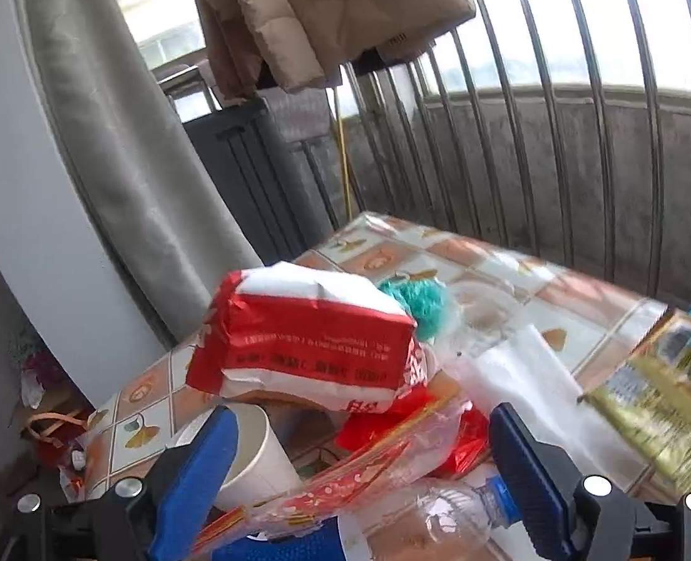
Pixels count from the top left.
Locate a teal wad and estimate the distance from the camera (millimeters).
(419,296), 279 mm
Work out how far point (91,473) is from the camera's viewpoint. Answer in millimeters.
341
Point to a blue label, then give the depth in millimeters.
(313,558), 137 mm
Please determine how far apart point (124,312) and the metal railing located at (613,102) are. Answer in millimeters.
1364
